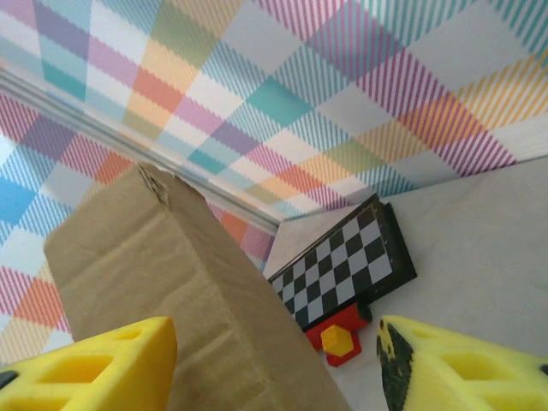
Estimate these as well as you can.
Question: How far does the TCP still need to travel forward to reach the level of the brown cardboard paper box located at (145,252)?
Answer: 0.022m.

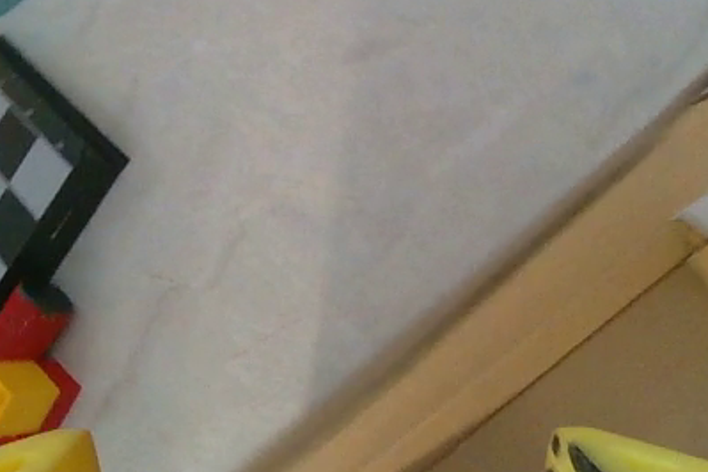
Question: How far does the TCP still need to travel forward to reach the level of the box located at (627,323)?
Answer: 0.194m.

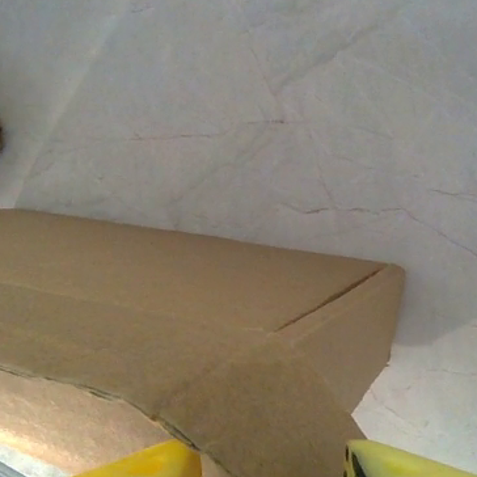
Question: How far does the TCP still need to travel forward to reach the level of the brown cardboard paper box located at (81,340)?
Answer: 0.034m.

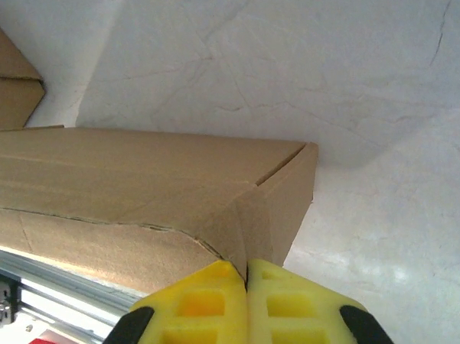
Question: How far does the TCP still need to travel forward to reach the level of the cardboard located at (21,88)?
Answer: 0.262m.

